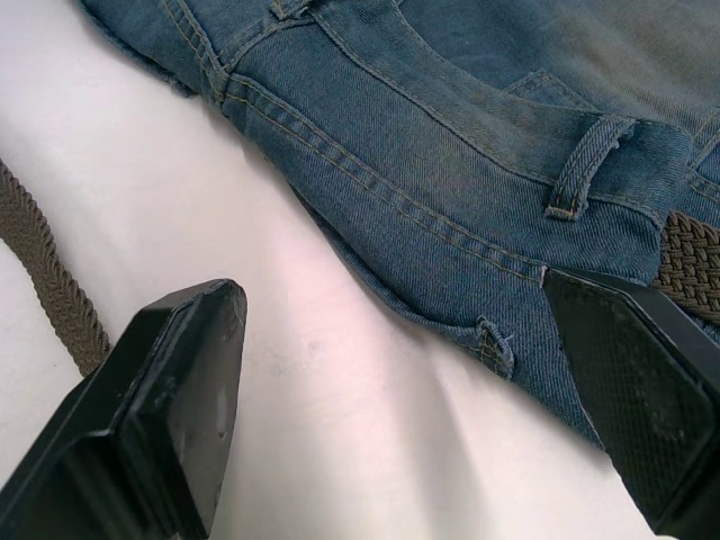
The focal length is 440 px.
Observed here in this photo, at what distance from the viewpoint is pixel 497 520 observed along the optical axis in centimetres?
12.8

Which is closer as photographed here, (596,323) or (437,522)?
(596,323)

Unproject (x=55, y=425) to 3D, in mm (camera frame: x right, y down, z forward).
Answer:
(-39, 21, 57)

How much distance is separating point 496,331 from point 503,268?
0.96 inches

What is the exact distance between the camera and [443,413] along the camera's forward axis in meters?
0.14

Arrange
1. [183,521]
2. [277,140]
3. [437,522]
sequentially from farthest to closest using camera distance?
[277,140] > [437,522] > [183,521]

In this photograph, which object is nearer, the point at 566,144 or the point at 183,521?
the point at 183,521

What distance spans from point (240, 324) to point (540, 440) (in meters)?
0.10

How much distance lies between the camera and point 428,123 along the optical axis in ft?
0.61

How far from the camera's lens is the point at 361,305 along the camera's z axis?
159mm

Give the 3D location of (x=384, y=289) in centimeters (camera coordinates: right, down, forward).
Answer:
(0.9, 0.8, 15.5)

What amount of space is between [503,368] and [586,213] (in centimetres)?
6.5

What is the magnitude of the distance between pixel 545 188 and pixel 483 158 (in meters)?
0.03

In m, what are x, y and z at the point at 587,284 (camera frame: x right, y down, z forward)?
(0.042, 0.003, 0.081)

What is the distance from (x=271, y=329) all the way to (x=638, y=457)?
0.11 metres

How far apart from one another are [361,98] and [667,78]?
0.16 metres

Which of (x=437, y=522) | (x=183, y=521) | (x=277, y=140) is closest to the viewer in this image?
(x=183, y=521)

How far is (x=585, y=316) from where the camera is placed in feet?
0.27

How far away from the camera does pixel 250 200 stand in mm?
180

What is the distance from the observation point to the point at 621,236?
151 mm

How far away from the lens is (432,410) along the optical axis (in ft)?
0.47

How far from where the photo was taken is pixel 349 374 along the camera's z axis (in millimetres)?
147
